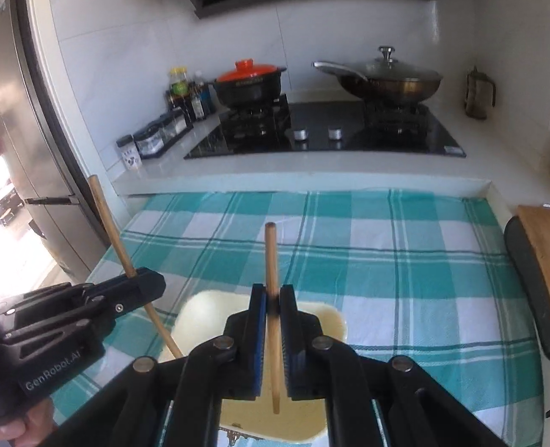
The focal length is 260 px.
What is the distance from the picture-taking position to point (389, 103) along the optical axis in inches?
22.73

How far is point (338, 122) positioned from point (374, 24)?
1.507 ft

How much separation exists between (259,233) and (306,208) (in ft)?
0.353

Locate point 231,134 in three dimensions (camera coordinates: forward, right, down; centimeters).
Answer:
(75.1, -13.3, -27.1)

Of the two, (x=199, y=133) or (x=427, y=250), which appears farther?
(x=199, y=133)

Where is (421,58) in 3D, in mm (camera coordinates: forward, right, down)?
(713, 550, -615)

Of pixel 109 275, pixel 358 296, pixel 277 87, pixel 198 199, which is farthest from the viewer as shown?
pixel 277 87

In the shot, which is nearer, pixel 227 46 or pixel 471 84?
pixel 471 84

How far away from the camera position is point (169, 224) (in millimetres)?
567

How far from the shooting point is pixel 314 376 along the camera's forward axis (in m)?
0.071

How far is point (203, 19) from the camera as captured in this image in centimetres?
79.4

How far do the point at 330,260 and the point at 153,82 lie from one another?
3.049ft

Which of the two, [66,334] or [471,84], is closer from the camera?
[66,334]

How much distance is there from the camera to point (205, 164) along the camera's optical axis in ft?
2.112

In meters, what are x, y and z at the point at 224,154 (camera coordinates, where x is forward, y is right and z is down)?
(0.663, -0.135, -0.183)

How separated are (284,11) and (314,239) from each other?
0.865 metres

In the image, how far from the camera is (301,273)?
405 millimetres

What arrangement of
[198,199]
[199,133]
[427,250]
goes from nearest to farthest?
1. [427,250]
2. [198,199]
3. [199,133]

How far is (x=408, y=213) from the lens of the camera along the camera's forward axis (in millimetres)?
460

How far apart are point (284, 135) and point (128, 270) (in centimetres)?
61.4

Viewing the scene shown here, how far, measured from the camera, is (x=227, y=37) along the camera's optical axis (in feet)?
2.755

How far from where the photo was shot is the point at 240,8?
74.6 cm

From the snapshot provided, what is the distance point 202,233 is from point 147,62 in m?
0.766
